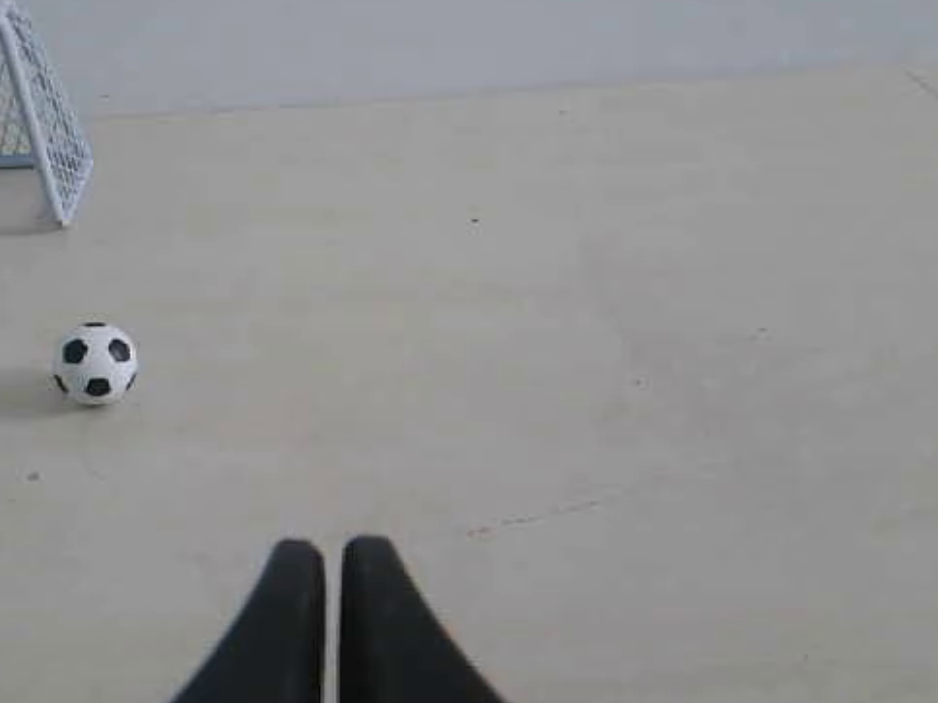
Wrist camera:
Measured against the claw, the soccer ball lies left.
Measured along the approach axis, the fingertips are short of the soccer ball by 273 mm.
